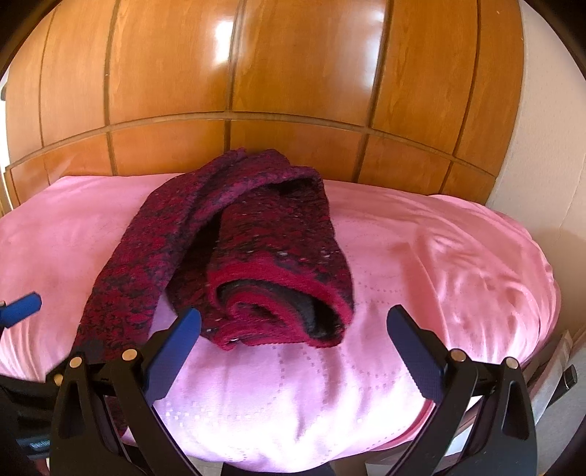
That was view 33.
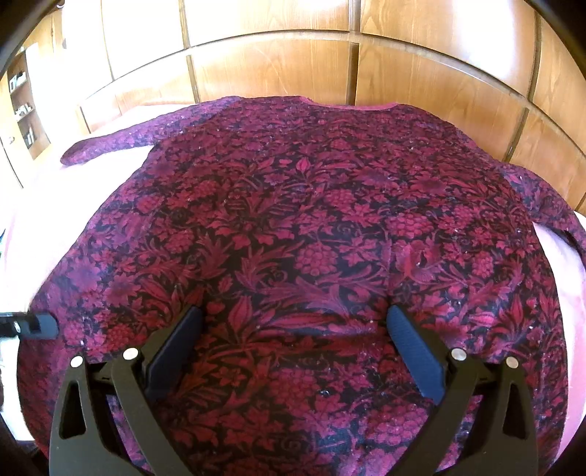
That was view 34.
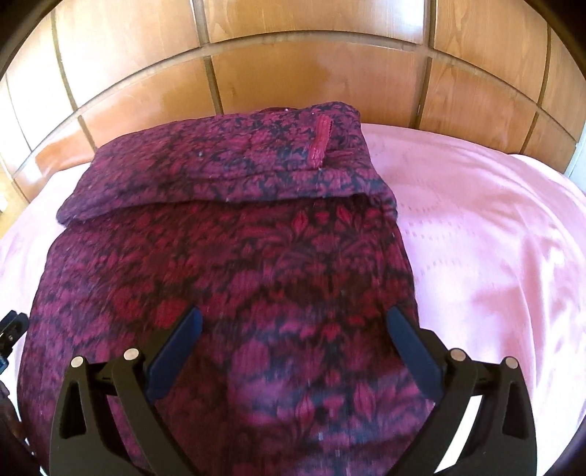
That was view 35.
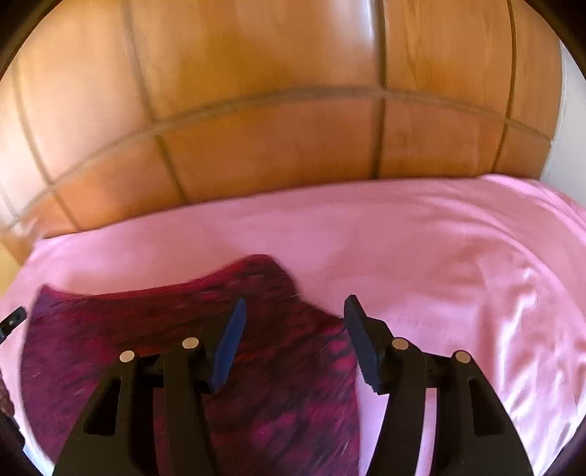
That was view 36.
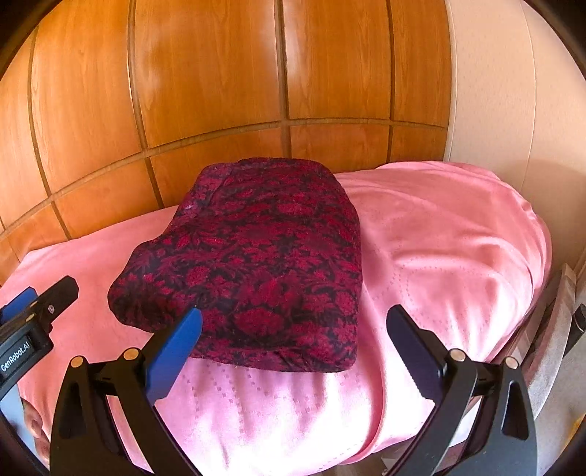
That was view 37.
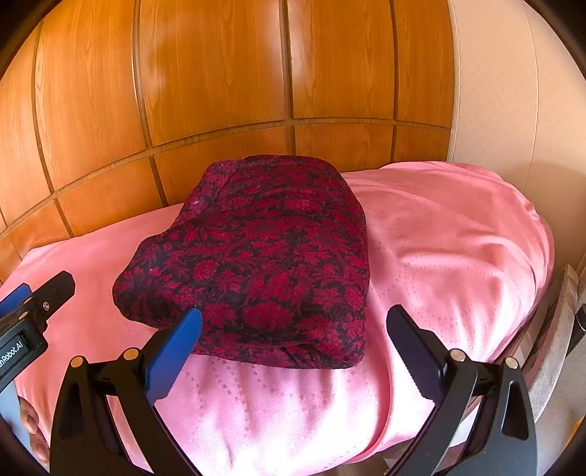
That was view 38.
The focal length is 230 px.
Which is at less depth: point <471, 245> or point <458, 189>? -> Point <471, 245> is closer.
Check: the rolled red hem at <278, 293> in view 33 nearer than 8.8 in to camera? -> yep
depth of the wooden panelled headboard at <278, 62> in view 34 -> Looks like 13.7 in.
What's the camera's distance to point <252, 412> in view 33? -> 6.0 in or so.
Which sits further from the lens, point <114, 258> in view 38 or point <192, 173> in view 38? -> point <192, 173> in view 38
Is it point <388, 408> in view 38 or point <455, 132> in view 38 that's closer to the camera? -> Should be point <388, 408> in view 38.
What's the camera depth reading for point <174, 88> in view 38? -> Roughly 17.4 in from the viewpoint.
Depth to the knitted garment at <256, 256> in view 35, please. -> About 5.4 in.
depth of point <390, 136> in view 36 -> 16.1 in.
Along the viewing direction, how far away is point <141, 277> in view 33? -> 7.3 in or so.
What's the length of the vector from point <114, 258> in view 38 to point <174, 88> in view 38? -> About 18.2 in.
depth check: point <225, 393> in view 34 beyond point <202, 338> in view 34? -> nope
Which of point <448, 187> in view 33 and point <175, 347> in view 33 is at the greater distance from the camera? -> Probably point <448, 187> in view 33.
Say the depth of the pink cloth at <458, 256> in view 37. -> Roughly 12.4 in.
